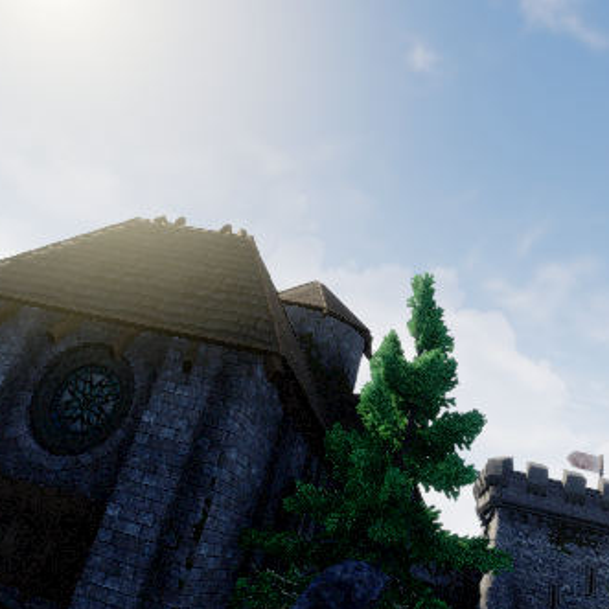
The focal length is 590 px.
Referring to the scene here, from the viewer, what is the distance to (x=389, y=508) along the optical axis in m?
11.3

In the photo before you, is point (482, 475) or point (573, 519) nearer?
point (573, 519)

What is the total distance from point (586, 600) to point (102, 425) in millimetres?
41128

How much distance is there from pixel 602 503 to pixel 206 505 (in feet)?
133

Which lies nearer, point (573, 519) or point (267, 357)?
point (267, 357)

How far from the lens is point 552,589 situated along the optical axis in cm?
4122

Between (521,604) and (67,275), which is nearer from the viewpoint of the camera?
(67,275)

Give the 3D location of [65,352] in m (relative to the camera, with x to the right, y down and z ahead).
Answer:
(-4.51, 0.86, 11.45)

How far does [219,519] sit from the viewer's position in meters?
10.4

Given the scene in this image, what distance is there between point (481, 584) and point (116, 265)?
1574 inches

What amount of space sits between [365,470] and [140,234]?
7205mm

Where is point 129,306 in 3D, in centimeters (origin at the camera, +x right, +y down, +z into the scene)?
(-326, 0, 1120)

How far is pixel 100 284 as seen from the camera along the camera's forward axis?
11794 millimetres

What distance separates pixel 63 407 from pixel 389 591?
21.8ft

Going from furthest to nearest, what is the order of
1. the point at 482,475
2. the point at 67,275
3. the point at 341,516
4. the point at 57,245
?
the point at 482,475
the point at 57,245
the point at 67,275
the point at 341,516

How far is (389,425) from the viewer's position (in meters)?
12.8

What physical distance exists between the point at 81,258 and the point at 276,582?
7437 mm

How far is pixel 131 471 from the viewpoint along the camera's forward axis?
32.8 ft

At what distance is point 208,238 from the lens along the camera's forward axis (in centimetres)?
1353

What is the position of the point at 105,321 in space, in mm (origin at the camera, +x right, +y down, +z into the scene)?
(-3603, 266, 10928)

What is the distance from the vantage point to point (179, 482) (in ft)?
32.5

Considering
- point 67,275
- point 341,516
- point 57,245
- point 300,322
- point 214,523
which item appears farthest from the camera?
point 300,322

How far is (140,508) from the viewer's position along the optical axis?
9729 millimetres
